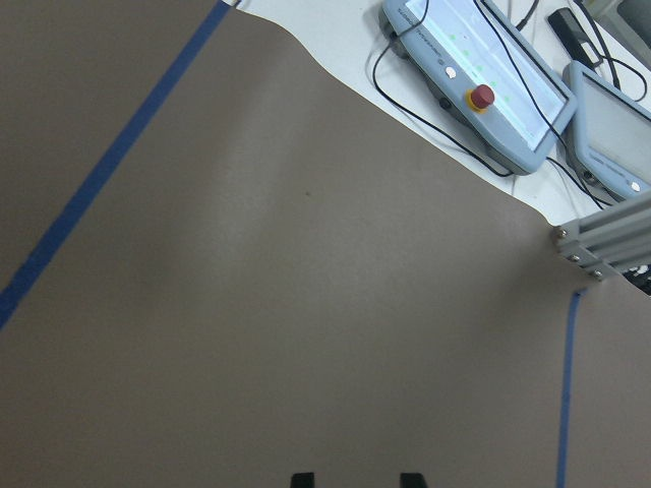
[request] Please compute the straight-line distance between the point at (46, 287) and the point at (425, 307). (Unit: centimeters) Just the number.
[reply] 25.0
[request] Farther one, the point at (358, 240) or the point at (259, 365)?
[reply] point at (358, 240)
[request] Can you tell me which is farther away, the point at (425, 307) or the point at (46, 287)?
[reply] point at (425, 307)
